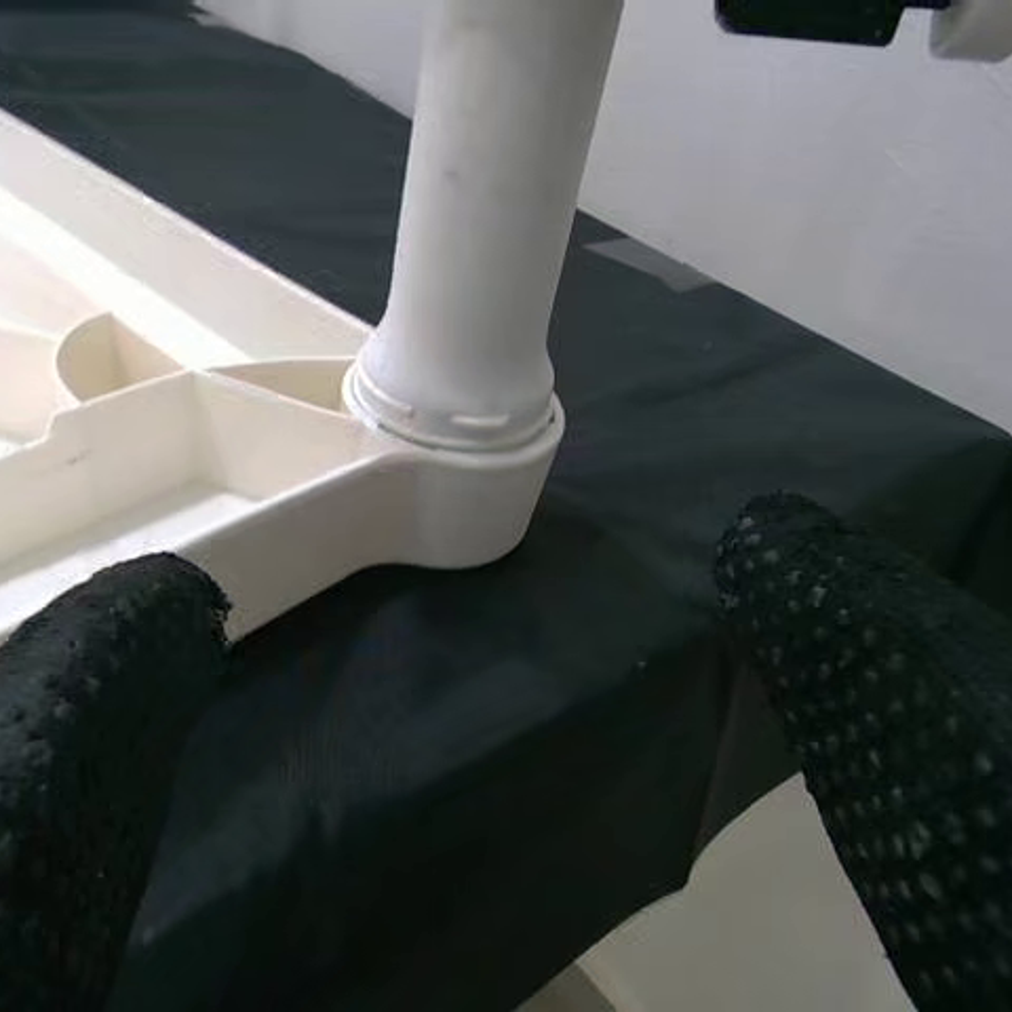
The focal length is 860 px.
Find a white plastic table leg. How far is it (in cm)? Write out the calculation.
Pixel: (452, 370)
Edges: (405, 202), (568, 230)
Size in the image = √((568 − 405)² + (230 − 202)²) = 165 px
Actual size ≈ 3.8 cm
Distance from the camera = focal length × actual size / size in the image = 860 × 3.8 / 165 = 19.8 cm
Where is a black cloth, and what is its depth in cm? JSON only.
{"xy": [448, 770], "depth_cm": 19.1}
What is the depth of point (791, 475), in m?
0.310
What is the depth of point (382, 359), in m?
0.204
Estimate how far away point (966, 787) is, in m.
0.061
